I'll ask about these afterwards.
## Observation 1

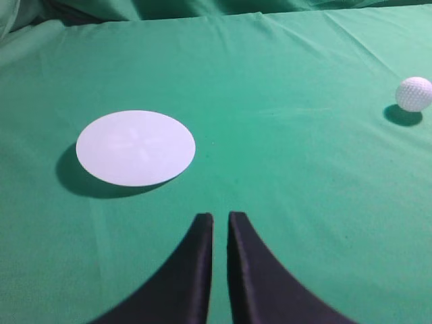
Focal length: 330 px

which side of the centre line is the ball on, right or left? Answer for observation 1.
right
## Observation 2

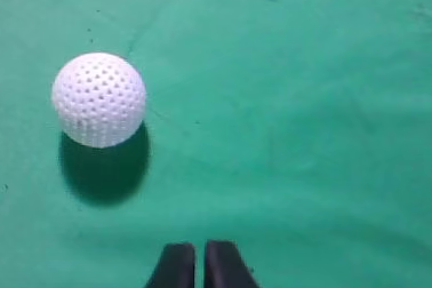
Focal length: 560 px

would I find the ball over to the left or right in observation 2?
left
